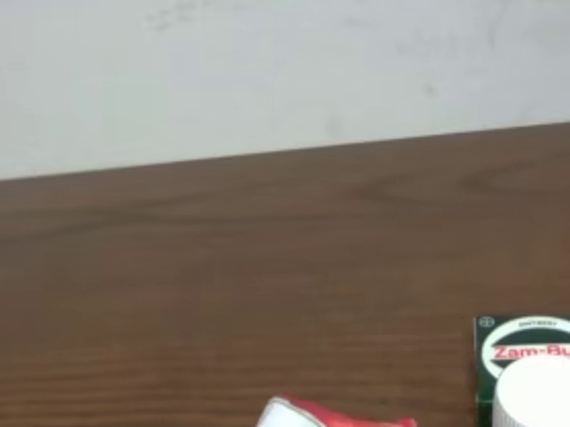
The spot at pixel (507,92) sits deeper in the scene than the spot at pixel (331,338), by 18.8 centimeters.
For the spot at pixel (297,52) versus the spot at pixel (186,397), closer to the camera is the spot at pixel (186,397).
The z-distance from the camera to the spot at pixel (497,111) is 58.2 centimeters.
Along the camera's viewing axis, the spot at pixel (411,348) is 36.3 centimeters out.
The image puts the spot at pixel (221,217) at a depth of 54.3 centimeters.
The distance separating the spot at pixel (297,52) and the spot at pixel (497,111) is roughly 18.5 centimeters.
